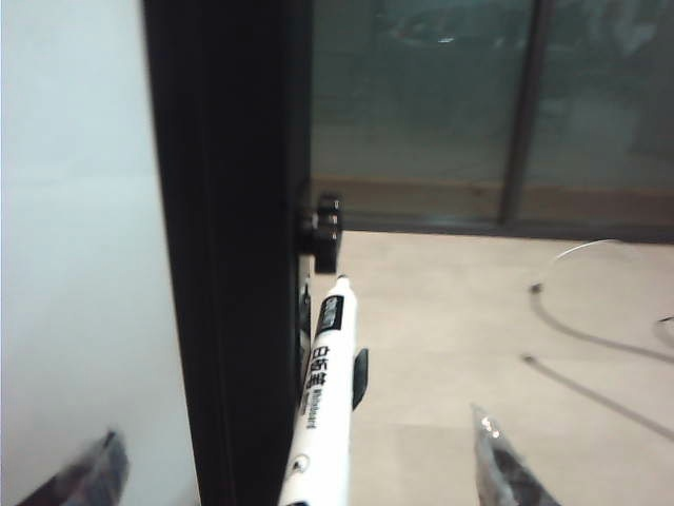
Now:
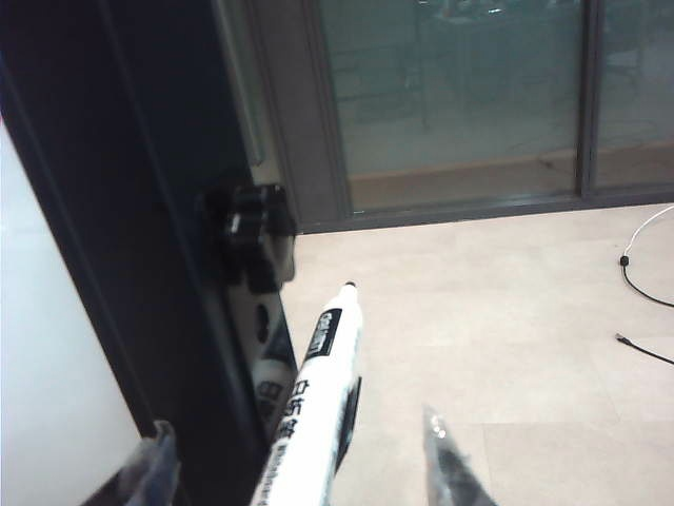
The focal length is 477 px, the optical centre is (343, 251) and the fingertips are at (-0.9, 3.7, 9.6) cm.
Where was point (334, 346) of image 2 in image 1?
[342, 324]
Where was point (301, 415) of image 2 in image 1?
[327, 371]
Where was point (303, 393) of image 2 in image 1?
[326, 355]
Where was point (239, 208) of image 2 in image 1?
[316, 210]
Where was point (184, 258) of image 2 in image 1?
[286, 240]
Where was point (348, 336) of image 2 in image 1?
[350, 318]
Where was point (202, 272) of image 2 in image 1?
[293, 251]
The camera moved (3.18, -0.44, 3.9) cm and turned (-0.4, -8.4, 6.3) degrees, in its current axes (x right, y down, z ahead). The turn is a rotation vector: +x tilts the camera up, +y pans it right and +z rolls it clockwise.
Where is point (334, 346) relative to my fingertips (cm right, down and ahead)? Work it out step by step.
In image 1: (342, 324)
Lens distortion: small
With the camera's turn undone = (342, 324) rotated by (0.4, 8.4, -6.3) degrees = (420, 317)
Disparity in x = 420 − 334 = 86 px
Pixels from centre = 420 − 343 = 77 px
Depth = (focal length × move right − pixels from centre × move ahead) ÷ disparity = (477 × 3.18 − 77 × 3.9) ÷ 86 = (1516.86 − 300.3) ÷ 86 = 1216.56 ÷ 86 = 14.1 cm
Right of the camera = (x − centre x) × depth ÷ focal length = (334 − 343) × 14.1 ÷ 477 = -0.3 cm
Down from the camera = (y − centre y) × depth ÷ focal length = (346 − 251) × 14.1 ÷ 477 = 2.8 cm
From the fingertips = (right, down, depth) − fingertips = (-0.3, 2.8, 14.1) − (-0.9, 3.7, 9.6) = (0.6, -0.9, 4.5) cm
Between the fingers? no
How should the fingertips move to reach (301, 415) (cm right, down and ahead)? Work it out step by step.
In image 1: (327, 371)
Lens distortion: small
With the camera's turn undone = (327, 371) rotated by (0.4, 8.4, -6.3) degrees = (410, 366)
Disparity in x = 410 − 301 = 109 px
Pixels from centre = 410 − 343 = 67 px
Depth = (focal length × move right − pixels from centre × move ahead) ÷ disparity = (477 × 3.18 − 67 × 3.9) ÷ 109 = (1516.86 − 261.3) ÷ 109 = 1255.56 ÷ 109 = 11.5 cm
Right of the camera = (x − centre x) × depth ÷ focal length = (301 − 343) × 11.5 ÷ 477 = -1.0 cm
Down from the camera = (y − centre y) × depth ÷ focal length = (415 − 251) × 11.5 ÷ 477 = 4.0 cm
From the fingertips = (right, down, depth) − fingertips = (-1.0, 4.0, 11.5) − (-0.9, 3.7, 9.6) = (-0.1, 0.3, 1.9) cm
Between the fingers? no
